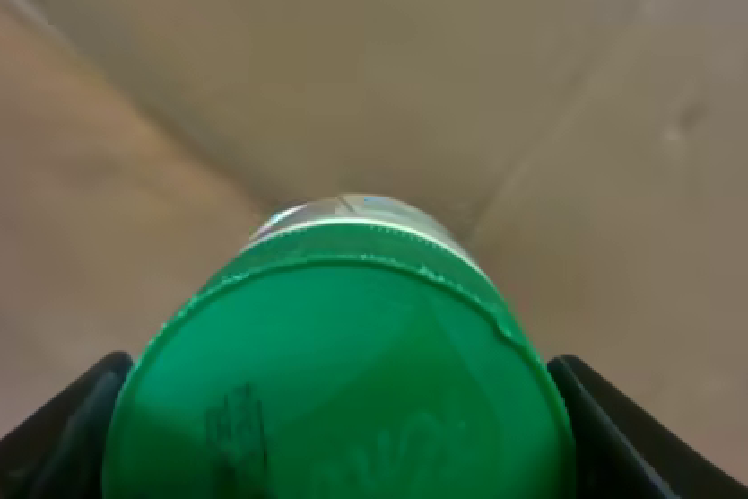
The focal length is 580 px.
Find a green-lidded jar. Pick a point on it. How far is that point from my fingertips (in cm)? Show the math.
Where the fingertips would meet: at (357, 387), depth ~ 9.5 cm
Green-lidded jar: at (338, 381), depth ~ 7.3 cm
Forward = object depth - fingertip depth = 7.3 - 9.5 = -2.2 cm
Right of the fingertips ~ -0.2 cm
Down from the fingertips ~ -0.9 cm
Distance = sqrt(forward**2 + right**2 + down**2) = sqrt((-2.2)**2 + (-0.2)**2 + (-0.9)**2) = 2.4 cm
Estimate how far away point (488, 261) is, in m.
0.345
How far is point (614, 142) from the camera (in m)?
0.264
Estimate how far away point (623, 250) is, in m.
0.290
